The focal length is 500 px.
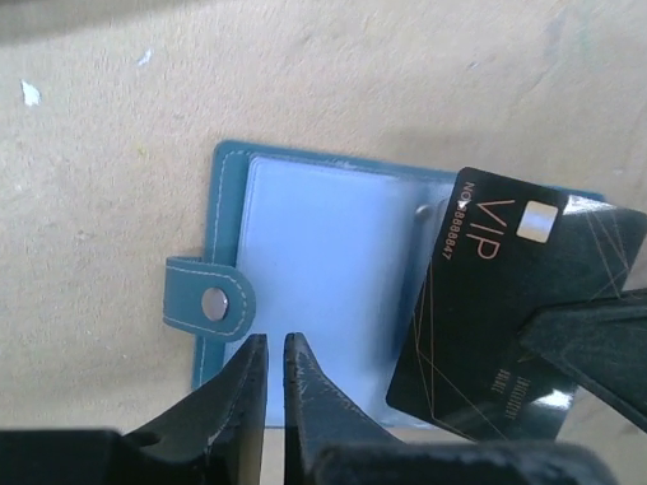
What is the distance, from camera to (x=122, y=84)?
15.8 centimetres

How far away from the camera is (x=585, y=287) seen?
0.475 feet

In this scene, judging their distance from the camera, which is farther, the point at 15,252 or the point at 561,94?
the point at 561,94

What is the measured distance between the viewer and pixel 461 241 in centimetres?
15.4

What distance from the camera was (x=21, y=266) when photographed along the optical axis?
0.518 ft

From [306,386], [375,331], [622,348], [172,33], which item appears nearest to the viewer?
[306,386]

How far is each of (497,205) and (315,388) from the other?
8.5 cm

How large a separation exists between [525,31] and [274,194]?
11.6cm

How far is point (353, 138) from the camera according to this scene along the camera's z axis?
0.592 feet

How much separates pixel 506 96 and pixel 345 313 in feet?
0.339

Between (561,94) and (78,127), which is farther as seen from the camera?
(561,94)

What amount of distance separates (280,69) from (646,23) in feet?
0.492

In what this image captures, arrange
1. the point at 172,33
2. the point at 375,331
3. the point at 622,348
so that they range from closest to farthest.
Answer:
the point at 622,348, the point at 172,33, the point at 375,331

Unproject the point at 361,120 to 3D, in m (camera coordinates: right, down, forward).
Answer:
(0.013, -0.044, 0.180)

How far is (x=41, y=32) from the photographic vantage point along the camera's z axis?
5.91 inches

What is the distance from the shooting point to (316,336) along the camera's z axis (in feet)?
0.582

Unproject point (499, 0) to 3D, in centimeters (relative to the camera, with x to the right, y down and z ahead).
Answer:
(6.5, -8.9, 18.7)

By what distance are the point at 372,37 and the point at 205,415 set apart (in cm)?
14.4

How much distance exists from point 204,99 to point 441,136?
88mm

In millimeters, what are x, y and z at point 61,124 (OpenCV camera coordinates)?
(-84, -38, 155)

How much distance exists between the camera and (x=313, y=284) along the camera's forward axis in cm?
17.4

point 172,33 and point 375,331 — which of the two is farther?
point 375,331

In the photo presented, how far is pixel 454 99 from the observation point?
188mm
